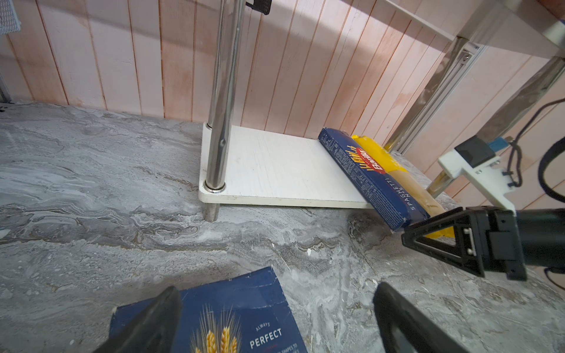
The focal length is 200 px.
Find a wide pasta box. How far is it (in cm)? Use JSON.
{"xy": [387, 196], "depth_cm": 32.6}
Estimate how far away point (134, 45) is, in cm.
41.5
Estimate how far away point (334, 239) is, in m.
0.364
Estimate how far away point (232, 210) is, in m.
0.340
